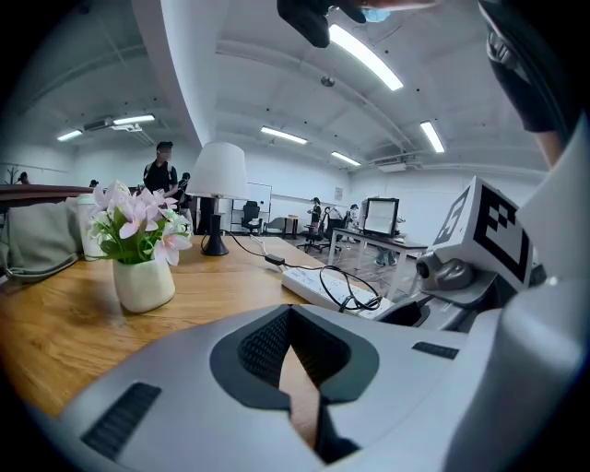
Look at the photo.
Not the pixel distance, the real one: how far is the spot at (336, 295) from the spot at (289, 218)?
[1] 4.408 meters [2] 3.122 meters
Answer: 1
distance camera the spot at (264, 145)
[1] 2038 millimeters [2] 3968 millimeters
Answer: 2
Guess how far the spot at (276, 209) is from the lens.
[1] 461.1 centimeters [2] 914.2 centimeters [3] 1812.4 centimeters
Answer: 1
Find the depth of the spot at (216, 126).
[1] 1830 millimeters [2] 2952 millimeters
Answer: 2
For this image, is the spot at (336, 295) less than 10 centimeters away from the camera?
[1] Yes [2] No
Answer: 2
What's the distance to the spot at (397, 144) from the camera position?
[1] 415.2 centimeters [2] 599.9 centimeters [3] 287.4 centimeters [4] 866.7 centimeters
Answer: 3
